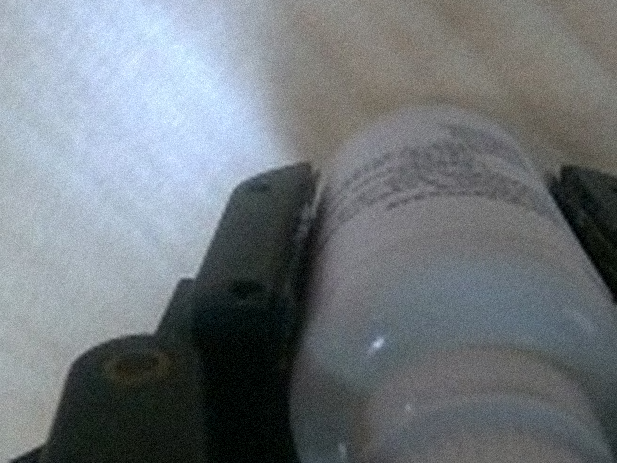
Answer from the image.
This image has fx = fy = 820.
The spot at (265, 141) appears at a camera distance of 120mm.
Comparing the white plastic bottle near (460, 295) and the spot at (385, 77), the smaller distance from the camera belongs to the white plastic bottle near (460, 295).
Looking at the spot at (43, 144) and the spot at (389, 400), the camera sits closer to the spot at (389, 400).
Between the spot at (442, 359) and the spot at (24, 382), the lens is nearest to the spot at (442, 359).
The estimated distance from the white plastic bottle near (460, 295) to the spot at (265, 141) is 58mm.
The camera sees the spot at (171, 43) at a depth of 115mm.
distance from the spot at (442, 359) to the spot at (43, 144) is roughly 79mm
